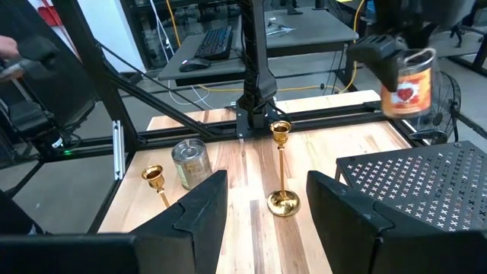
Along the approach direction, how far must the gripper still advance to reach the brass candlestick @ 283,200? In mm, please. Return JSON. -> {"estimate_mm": 330}
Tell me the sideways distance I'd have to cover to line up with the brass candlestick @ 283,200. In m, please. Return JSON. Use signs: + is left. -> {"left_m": -0.060}
